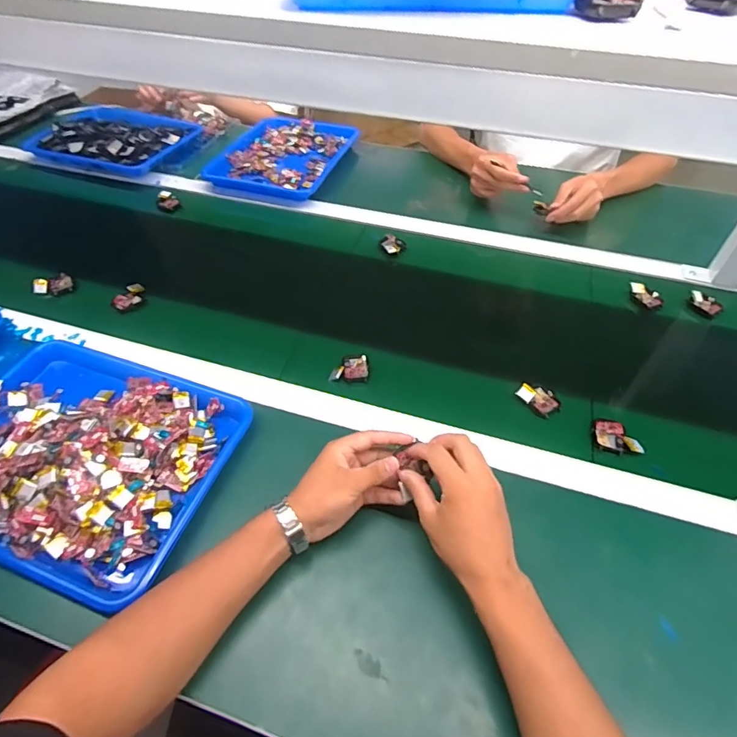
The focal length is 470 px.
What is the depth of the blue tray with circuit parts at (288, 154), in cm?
104.3
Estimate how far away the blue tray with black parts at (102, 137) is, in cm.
108.8
